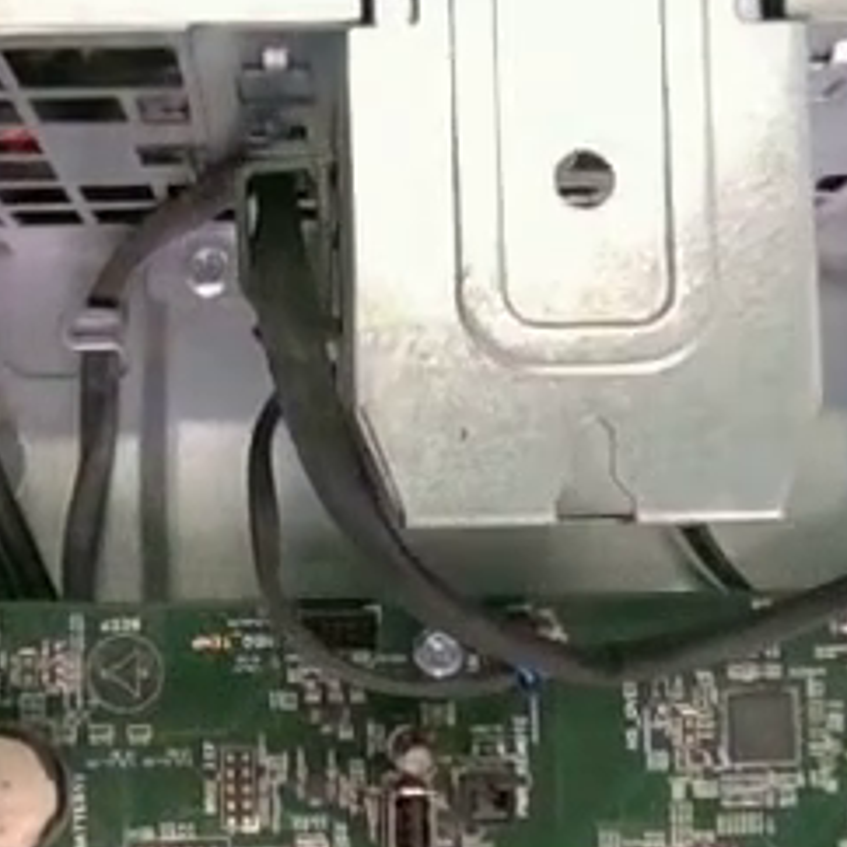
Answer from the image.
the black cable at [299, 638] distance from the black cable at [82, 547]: 42mm
